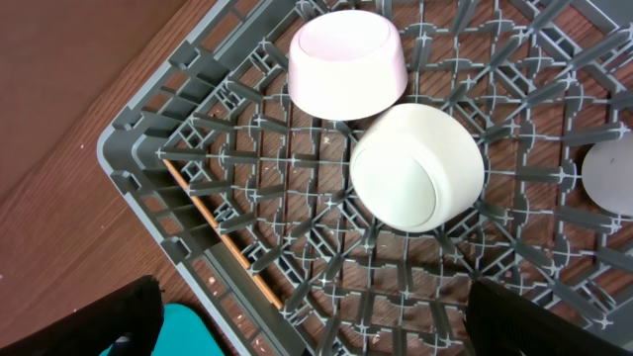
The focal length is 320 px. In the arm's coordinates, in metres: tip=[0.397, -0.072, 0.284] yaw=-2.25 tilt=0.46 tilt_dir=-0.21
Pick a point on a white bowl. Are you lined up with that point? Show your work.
White bowl: at (416, 162)
Where the gripper would land: (363, 208)
Error right in the picture: about 0.043 m
Error up in the picture: about 0.042 m
Picture right, in the arm's axes = (cos(yaw), sin(yaw)) = (cos(-2.25), sin(-2.25)) = (-0.628, -0.778)
Picture up, in the arm's axes = (-sin(yaw), cos(yaw)) = (0.778, -0.628)
Move = error right * picture right + error up * picture up = 0.043 * (-0.628, -0.778) + 0.042 * (0.778, -0.628) = (0.006, -0.060) m
Goal = tip + move = (0.397, -0.072) + (0.006, -0.060) = (0.403, -0.132) m
Distance to move = sqrt(0.006^2 + (-0.060)^2) = 0.060 m
Lined up (within 0.02 m)? 0.060 >= 0.02, so no
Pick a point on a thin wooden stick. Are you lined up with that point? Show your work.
Thin wooden stick: at (262, 286)
Where the gripper would land: (363, 208)
Error right in the picture: about -0.124 m
Error up in the picture: about -0.105 m
Picture right, in the arm's axes = (cos(yaw), sin(yaw)) = (cos(-2.25), sin(-2.25)) = (-0.628, -0.778)
Picture up, in the arm's axes = (-sin(yaw), cos(yaw)) = (0.778, -0.628)
Move = error right * picture right + error up * picture up = -0.124 * (-0.628, -0.778) + (-0.105) * (0.778, -0.628) = (-0.004, 0.162) m
Goal = tip + move = (0.397, -0.072) + (-0.004, 0.162) = (0.393, 0.090) m
Distance to move = sqrt((-0.004)^2 + 0.162^2) = 0.162 m
Lined up (within 0.02 m)? 0.162 >= 0.02, so no
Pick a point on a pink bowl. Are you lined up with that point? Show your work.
Pink bowl: at (348, 69)
Where the gripper would land: (363, 208)
Error right in the picture: about -0.011 m
Error up in the picture: about 0.118 m
Picture right, in the arm's axes = (cos(yaw), sin(yaw)) = (cos(-2.25), sin(-2.25)) = (-0.628, -0.778)
Picture up, in the arm's axes = (-sin(yaw), cos(yaw)) = (0.778, -0.628)
Move = error right * picture right + error up * picture up = -0.011 * (-0.628, -0.778) + 0.118 * (0.778, -0.628) = (0.099, -0.066) m
Goal = tip + move = (0.397, -0.072) + (0.099, -0.066) = (0.496, -0.138) m
Distance to move = sqrt(0.099^2 + (-0.066)^2) = 0.119 m
Lined up (within 0.02 m)? 0.119 >= 0.02, so no
